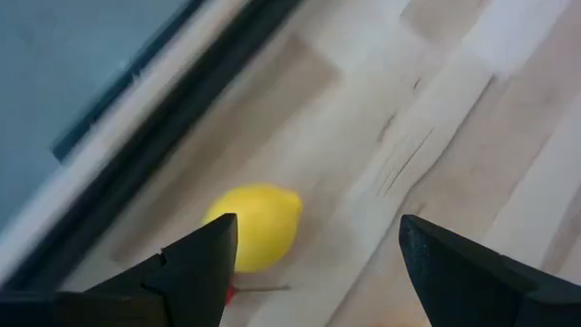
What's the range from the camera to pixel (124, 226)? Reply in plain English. Approximately 7.2 in.
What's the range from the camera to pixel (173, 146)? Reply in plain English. Approximately 7.3 in.
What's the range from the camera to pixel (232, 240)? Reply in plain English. Approximately 3.8 in.
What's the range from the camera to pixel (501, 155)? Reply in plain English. Approximately 8.3 in.
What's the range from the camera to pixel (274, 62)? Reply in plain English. Approximately 7.9 in.
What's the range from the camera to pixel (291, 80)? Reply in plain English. Approximately 7.9 in.
